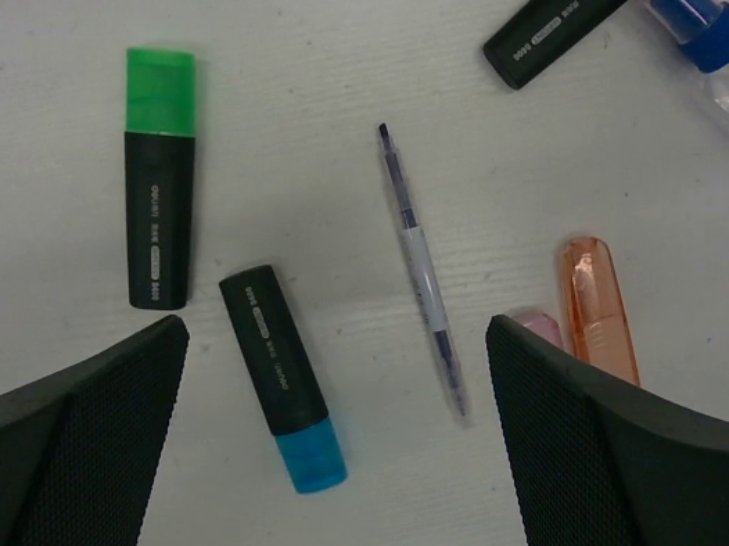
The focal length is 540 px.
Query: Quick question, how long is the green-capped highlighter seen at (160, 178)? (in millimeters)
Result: 103 mm.
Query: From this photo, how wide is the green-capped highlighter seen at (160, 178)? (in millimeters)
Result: 26 mm.
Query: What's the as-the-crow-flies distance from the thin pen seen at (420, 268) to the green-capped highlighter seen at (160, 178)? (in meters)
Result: 0.115 m.
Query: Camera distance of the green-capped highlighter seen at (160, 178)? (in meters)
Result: 0.212 m.
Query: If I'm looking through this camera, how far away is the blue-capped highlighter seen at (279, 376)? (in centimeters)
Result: 23.2 cm.
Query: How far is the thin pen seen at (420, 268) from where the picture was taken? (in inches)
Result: 9.5 in.
